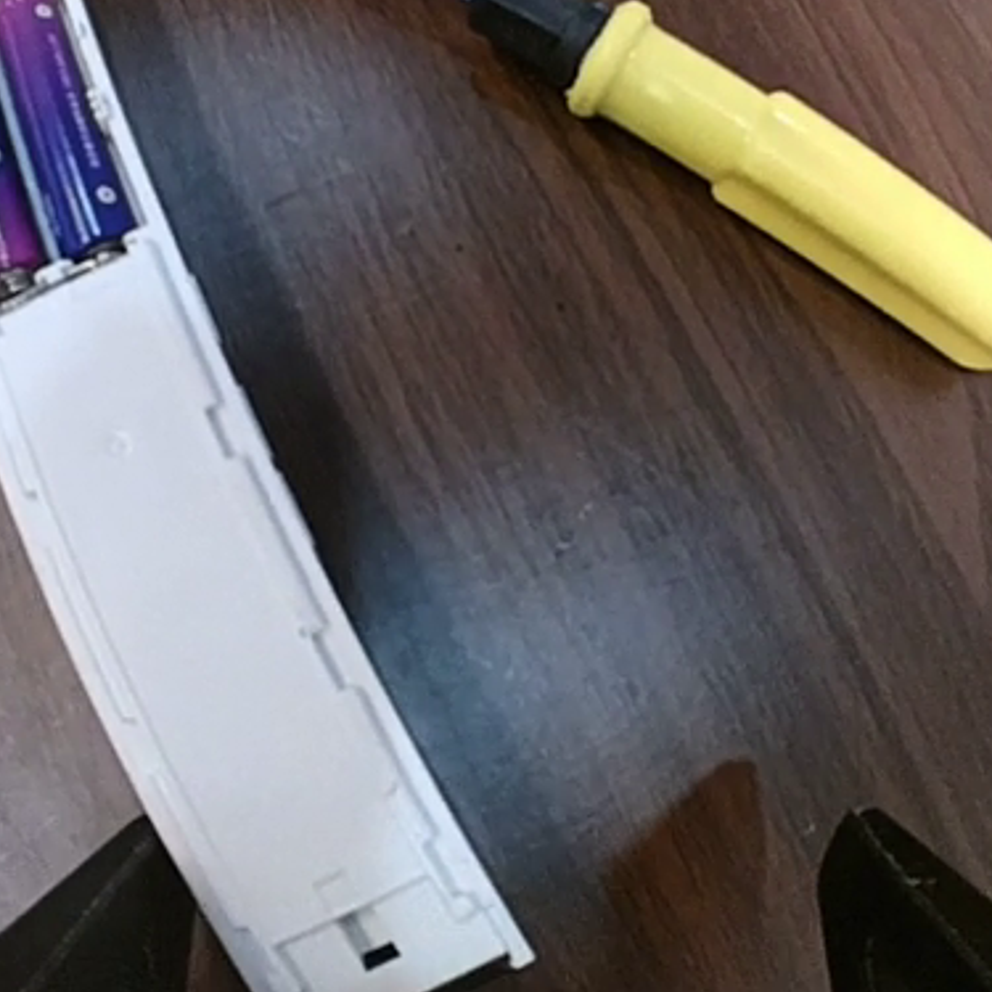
Input: How far must the jaws travel forward to reach the level of the screwdriver @ column 784, row 167? In mm, please. Just the number.
Output: 58
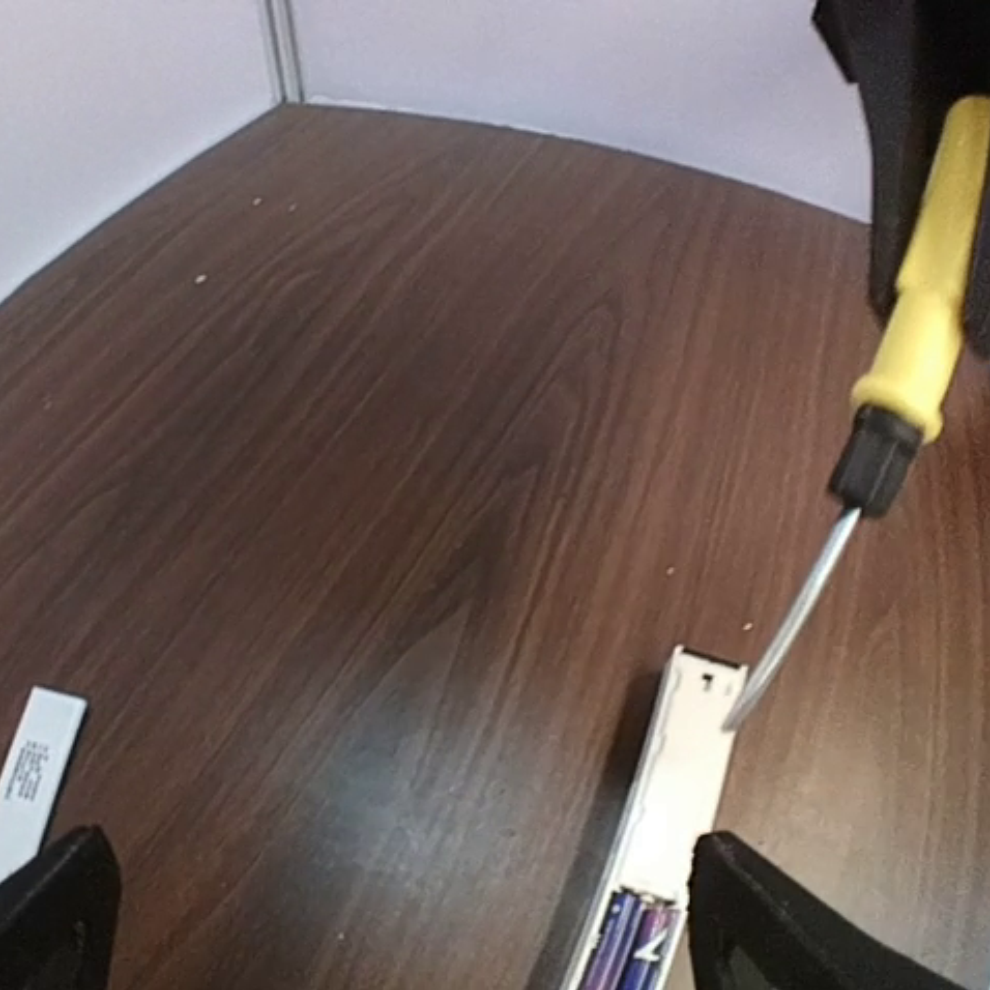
Input: How far must the jaws travel forward to reach the level of the screwdriver @ column 899, row 394? In mm, please. Just the number.
Output: 38
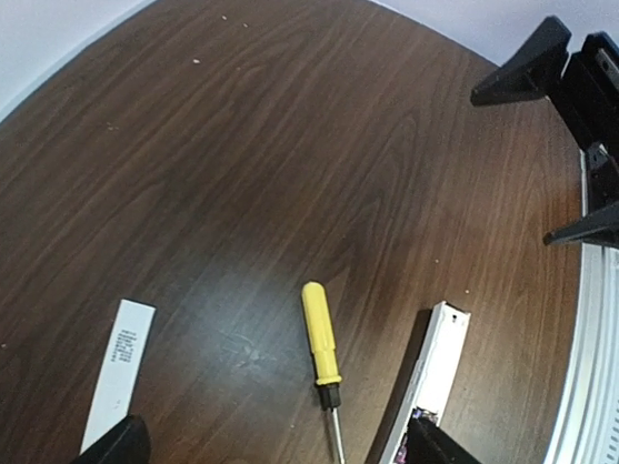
Input: How far must the jaws travel forward to reach the level of the screwdriver @ column 316, row 310? In mm, please. Just the number.
Output: 177
